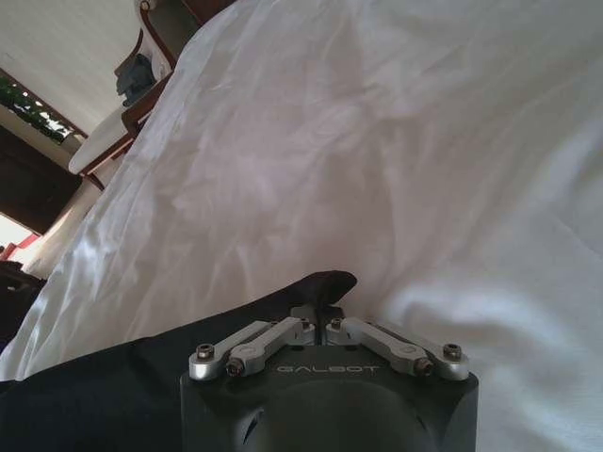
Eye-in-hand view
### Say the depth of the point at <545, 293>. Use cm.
16.5 centimetres.

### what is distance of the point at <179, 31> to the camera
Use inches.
111.4 inches.

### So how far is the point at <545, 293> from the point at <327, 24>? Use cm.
50.7 centimetres.

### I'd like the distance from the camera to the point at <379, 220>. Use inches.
10.4 inches.

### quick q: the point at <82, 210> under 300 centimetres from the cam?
No.

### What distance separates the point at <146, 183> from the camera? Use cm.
58.8 centimetres.

